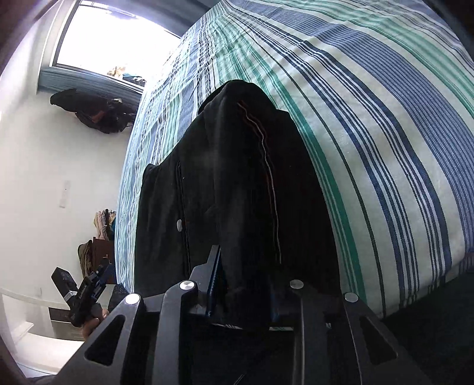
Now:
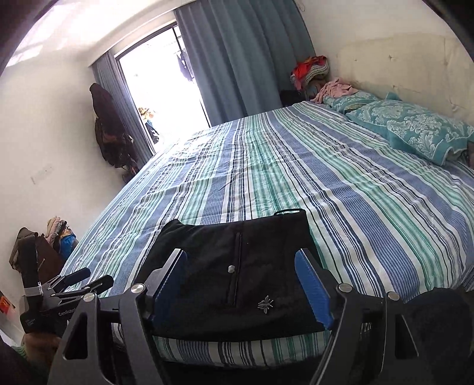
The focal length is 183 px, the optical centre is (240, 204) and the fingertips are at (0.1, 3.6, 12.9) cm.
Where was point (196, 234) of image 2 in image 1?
[157, 179]
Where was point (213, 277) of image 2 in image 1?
[172, 242]
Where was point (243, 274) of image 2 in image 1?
[190, 233]
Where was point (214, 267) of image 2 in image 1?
[171, 227]
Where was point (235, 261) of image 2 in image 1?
[180, 210]
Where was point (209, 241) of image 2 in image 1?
[164, 186]
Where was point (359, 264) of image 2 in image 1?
[397, 163]
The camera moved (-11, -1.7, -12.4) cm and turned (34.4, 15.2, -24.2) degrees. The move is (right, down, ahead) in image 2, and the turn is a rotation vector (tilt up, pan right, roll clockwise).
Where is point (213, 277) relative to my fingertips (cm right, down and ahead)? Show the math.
Match in image 1: (172, 242)
Lens distortion: small
Without the rotation = (172, 242) rotated by (-34.4, -15.2, 24.2) degrees = (21, 342)
Shift in x = 21 - 213 = -192 px
Pixels from centre = 21 - 240 = -219 px
Depth = (focal length * move right - pixels from centre * move ahead) / shift = (183 * (-11) - (-219) * (-12.4)) / (-192) = (-2013 - 2715.6) / (-192) = -4728.6 / (-192) = 24.6 cm
Right of the camera ≈ -3.9 cm
Down from the camera ≈ 10.6 cm
Offset = (right, down, depth) - fingertips = (-3.9, 10.6, 24.6) - (0.1, 3.6, 12.9) = (-4.0, 7.0, 11.7) cm
Between the fingers? no
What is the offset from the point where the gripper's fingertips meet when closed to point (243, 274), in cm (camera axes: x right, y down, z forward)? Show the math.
Match in image 1: (190, 233)
Lens distortion: small
Without the rotation = (190, 233) rotated by (-34.4, -15.2, 24.2) degrees = (62, 336)
Shift in x = 62 - 243 = -181 px
Pixels from centre = 62 - 240 = -178 px
Depth = (focal length * move right - pixels from centre * move ahead) / shift = (183 * (-11) - (-178) * (-12.4)) / (-181) = (-2013 - 2207.2) / (-181) = -4220.2 / (-181) = 23.3 cm
Right of the camera ≈ 0.4 cm
Down from the camera ≈ 9.5 cm
Offset = (right, down, depth) - fingertips = (0.4, 9.5, 23.3) - (0.1, 3.6, 12.9) = (0.3, 5.9, 10.4) cm
Between the fingers? no
